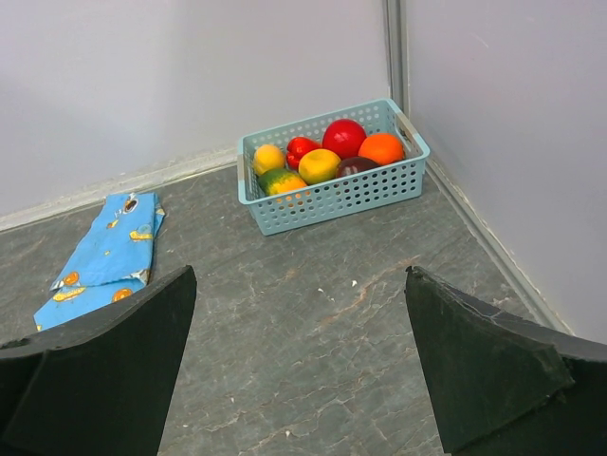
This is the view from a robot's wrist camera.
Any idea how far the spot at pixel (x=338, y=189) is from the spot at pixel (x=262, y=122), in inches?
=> 12.8 inches
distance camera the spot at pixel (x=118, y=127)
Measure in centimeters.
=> 75.1 centimeters
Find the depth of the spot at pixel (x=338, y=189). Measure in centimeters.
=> 56.2 centimeters
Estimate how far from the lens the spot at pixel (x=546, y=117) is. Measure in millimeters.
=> 385 millimeters
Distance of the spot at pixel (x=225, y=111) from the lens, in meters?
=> 0.769 meters
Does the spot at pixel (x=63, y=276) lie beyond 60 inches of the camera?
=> nope
